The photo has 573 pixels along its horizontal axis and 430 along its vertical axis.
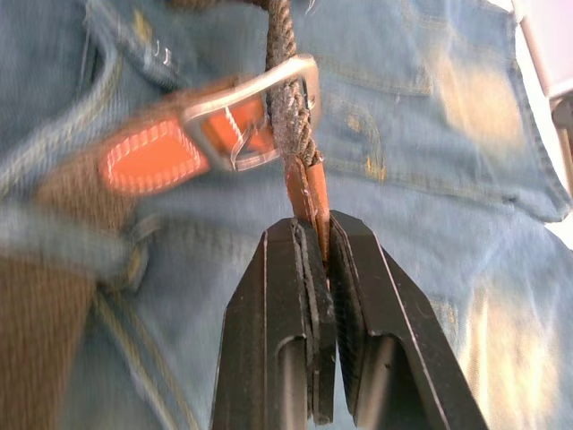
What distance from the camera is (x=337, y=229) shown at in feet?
0.264

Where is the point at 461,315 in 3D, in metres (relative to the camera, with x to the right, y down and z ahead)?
(0.113, 0.066, 0.224)

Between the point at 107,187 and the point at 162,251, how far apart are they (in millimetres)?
31

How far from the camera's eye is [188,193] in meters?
0.141

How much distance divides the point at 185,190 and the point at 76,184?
40 millimetres

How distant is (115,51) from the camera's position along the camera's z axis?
0.435 feet

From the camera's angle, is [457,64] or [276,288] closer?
[276,288]

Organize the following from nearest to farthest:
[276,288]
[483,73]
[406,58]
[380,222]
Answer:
[276,288], [380,222], [406,58], [483,73]

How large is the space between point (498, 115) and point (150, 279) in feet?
1.282

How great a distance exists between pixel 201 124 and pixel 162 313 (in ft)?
0.224

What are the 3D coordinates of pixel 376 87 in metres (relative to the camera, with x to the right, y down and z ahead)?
(0.062, -0.086, 0.241)

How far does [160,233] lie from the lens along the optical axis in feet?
0.435

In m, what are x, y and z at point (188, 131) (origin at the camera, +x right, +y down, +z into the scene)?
(-0.030, -0.025, 0.107)

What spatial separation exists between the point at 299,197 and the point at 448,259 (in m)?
0.169

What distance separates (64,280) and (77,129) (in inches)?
1.96

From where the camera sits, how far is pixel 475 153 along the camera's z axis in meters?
0.299

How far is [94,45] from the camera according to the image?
132 mm

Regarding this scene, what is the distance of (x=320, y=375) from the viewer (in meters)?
0.064

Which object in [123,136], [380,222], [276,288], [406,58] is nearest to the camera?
[276,288]

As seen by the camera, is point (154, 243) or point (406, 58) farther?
point (406, 58)

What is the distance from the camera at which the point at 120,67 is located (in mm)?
132

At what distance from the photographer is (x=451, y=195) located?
0.242 meters

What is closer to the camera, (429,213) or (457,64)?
(429,213)
